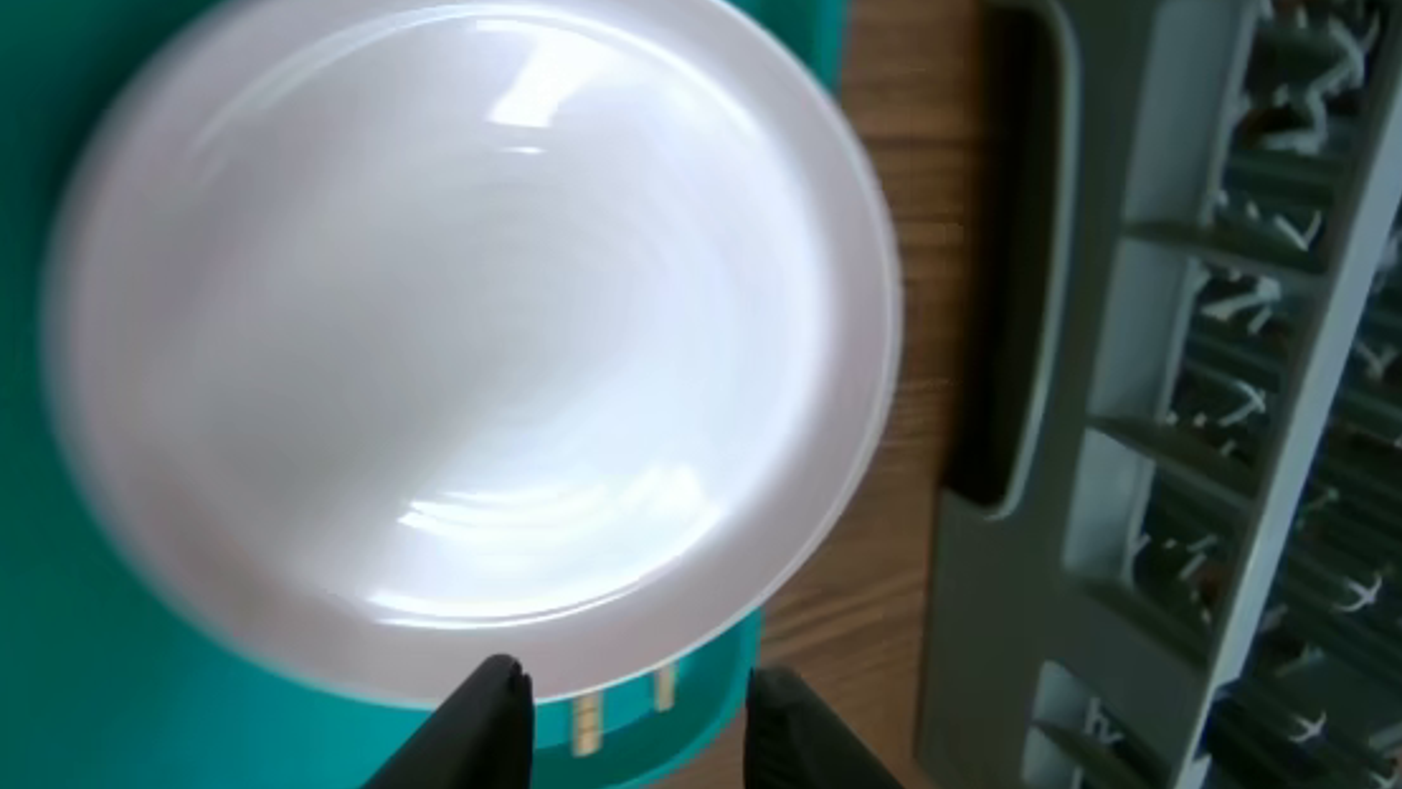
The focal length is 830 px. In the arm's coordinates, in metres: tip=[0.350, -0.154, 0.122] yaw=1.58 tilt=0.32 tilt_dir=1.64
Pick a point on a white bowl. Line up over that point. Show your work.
White bowl: at (472, 285)
Where the gripper would land: (481, 339)
Gap right in the image ~ -0.002 m
Gap up in the image ~ 0.014 m
Image right, in the arm's axes = (cos(yaw), sin(yaw)) = (cos(1.58), sin(1.58)) = (-0.009, 1.000)
Image up, in the arm's axes = (-sin(yaw), cos(yaw)) = (-1.000, -0.009)
Move = gap right * image right + gap up * image up = -0.002 * (-0.009, 1.000) + 0.014 * (-1.000, -0.009) = (-0.014, -0.002) m
New position = tip + move = (0.350, -0.154) + (-0.014, -0.002) = (0.336, -0.156) m
Length of the move = sqrt((-0.014)**2 + (-0.002)**2) = 0.014 m
Lined up before the move (within 0.02 m)? 0.014 < 0.02, so yes
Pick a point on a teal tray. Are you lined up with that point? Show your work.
Teal tray: at (49, 724)
Where the gripper would land: (481, 339)
Gap right in the image ~ -0.122 m
Gap up in the image ~ -0.101 m
Image right, in the arm's axes = (cos(yaw), sin(yaw)) = (cos(1.58), sin(1.58)) = (-0.009, 1.000)
Image up, in the arm's axes = (-sin(yaw), cos(yaw)) = (-1.000, -0.009)
Move = gap right * image right + gap up * image up = -0.122 * (-0.009, 1.000) + (-0.101) * (-1.000, -0.009) = (0.102, -0.121) m
New position = tip + move = (0.350, -0.154) + (0.102, -0.121) = (0.452, -0.275) m
Length of the move = sqrt(0.102**2 + (-0.121)**2) = 0.158 m
Lined up (within 0.02 m)? 0.158 >= 0.02, so no
